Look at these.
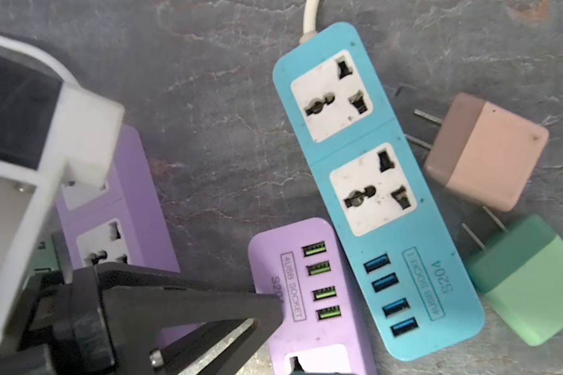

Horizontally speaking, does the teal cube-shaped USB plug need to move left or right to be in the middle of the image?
left
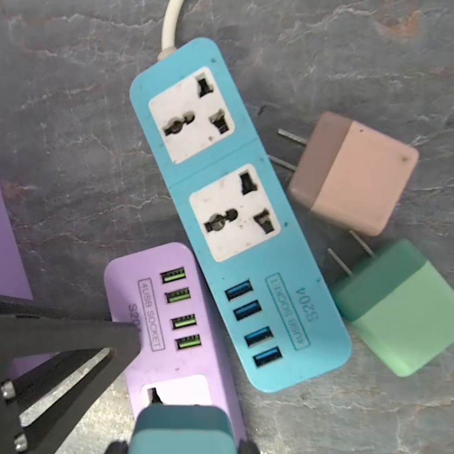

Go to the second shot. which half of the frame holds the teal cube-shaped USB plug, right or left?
right
